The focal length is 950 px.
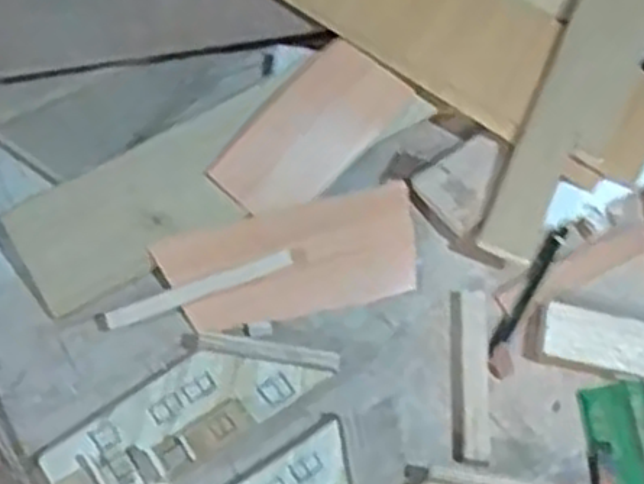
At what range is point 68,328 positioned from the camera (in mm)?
673

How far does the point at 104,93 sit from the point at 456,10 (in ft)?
0.93

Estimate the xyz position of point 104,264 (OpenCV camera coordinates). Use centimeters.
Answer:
(-15.6, 1.6, 67.8)

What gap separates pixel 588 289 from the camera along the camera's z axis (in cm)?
70.1

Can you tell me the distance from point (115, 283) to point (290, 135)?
169 mm

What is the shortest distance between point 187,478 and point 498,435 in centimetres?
21.3

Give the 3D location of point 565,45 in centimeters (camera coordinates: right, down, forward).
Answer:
(19.1, -15.4, 74.9)

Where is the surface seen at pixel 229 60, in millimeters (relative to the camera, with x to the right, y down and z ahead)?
(-74, -145, 751)

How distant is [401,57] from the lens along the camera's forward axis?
2.458 ft

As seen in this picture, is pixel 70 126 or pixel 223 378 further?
pixel 70 126

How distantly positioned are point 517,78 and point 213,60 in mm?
240

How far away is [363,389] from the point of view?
2.199 feet

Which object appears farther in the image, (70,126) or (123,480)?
(70,126)

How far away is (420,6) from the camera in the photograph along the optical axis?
74.7 cm

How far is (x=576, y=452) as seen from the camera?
2.149 feet

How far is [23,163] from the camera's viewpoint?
72.0 cm

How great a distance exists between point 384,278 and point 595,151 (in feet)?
0.63

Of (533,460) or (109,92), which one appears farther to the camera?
(109,92)

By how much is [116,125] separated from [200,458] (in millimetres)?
268

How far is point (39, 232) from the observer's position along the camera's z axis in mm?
678

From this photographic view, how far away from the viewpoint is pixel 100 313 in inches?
26.58
